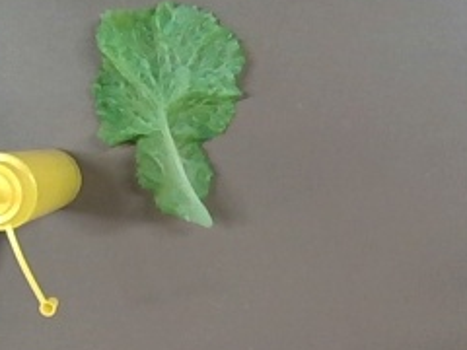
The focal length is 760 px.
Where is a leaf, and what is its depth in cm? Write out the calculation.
Pixel: (168, 94)
Edges: (141, 186), (182, 5)
Apparent span = sqrt((182 - 141)^2 + (186 - 5)^2) = 186 px
True span: about 13.9 cm
Depth = focal length * true span / apparent span = 760 * 13.9 / 186 = 56.8 cm
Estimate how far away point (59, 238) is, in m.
0.602
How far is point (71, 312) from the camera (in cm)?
61.2
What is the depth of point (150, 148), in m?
0.570
